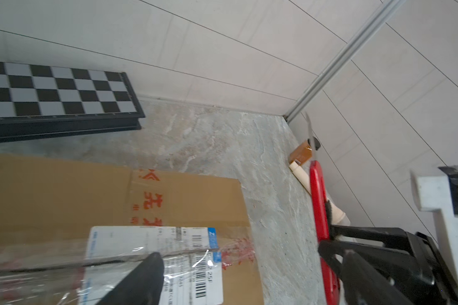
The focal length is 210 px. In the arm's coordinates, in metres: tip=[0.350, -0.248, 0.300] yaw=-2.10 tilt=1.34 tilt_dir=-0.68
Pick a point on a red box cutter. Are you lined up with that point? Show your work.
Red box cutter: at (317, 182)
Spot straight below the gripper: below the picture
Gap right in the picture ~ 0.101 m
Gap up in the picture ~ 0.099 m
Picture right, in the arm's axes = (cos(yaw), sin(yaw)) = (cos(-2.10), sin(-2.10)) = (-0.505, -0.863)
Picture up, in the arm's axes = (-sin(yaw), cos(yaw)) = (0.863, -0.505)
Move = gap right * picture right + gap up * picture up = 0.101 * (-0.505, -0.863) + 0.099 * (0.863, -0.505) = (0.034, -0.137) m
New position = tip + move = (0.350, -0.248) + (0.034, -0.137) = (0.384, -0.385) m
Distance to move = sqrt(0.034**2 + (-0.137)**2) = 0.141 m
Lined up (within 0.02 m)? 0.141 >= 0.02, so no
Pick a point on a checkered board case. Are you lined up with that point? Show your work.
Checkered board case: at (22, 101)
Spot straight below the gripper: below the picture
Gap right in the picture ~ -0.255 m
Gap up in the picture ~ 0.245 m
Picture right, in the arm's axes = (cos(yaw), sin(yaw)) = (cos(-2.10), sin(-2.10)) = (-0.505, -0.863)
Picture up, in the arm's axes = (-sin(yaw), cos(yaw)) = (0.863, -0.505)
Move = gap right * picture right + gap up * picture up = -0.255 * (-0.505, -0.863) + 0.245 * (0.863, -0.505) = (0.340, 0.096) m
New position = tip + move = (0.350, -0.248) + (0.340, 0.096) = (0.690, -0.152) m
Distance to move = sqrt(0.340**2 + 0.096**2) = 0.353 m
Lined up (within 0.02 m)? 0.353 >= 0.02, so no
